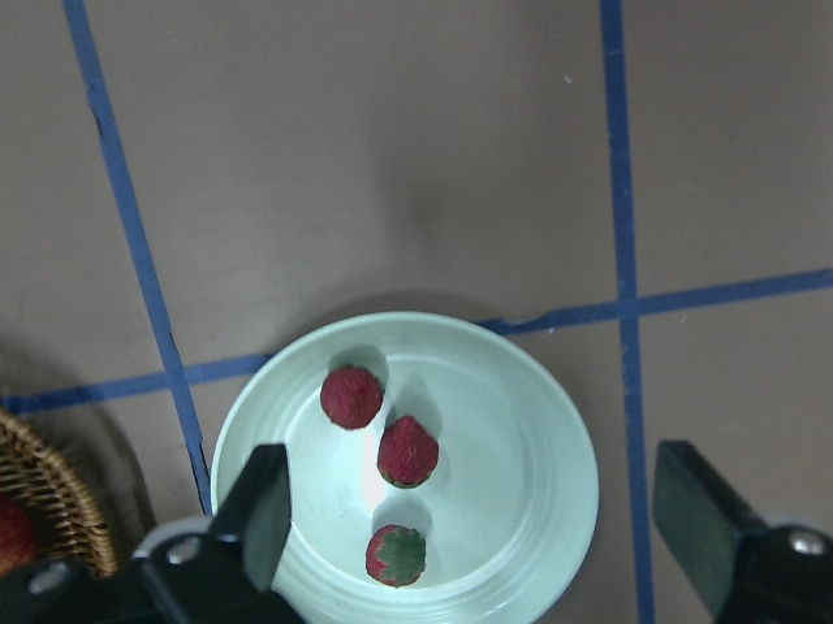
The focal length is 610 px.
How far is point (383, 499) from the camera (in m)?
0.330
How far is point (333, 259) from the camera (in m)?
0.302
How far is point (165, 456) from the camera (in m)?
0.329
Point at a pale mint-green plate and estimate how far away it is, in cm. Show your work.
Position in the image: (504, 510)
Endpoints: (212, 468), (596, 468)
Apparent size = 596 - 212 = 384 px
Actual size ≈ 19.2 cm
Distance from the camera = focal length × actual size / apparent size = 610 × 19.2 / 384 = 30.5 cm
